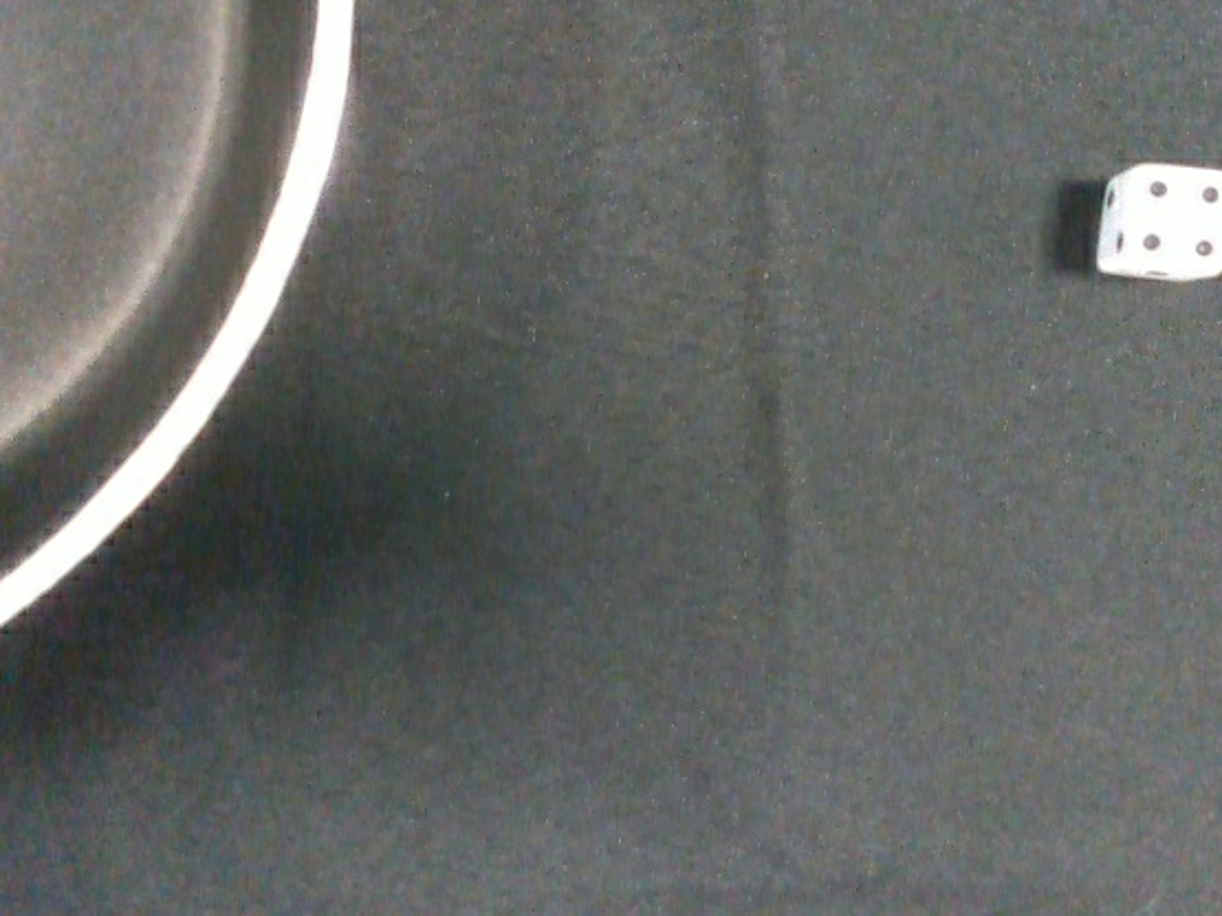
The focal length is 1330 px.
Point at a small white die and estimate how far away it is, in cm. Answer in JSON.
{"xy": [1165, 221], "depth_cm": 22.0}
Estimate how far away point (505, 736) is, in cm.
23.0
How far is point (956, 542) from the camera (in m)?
0.23
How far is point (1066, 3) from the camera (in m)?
0.23
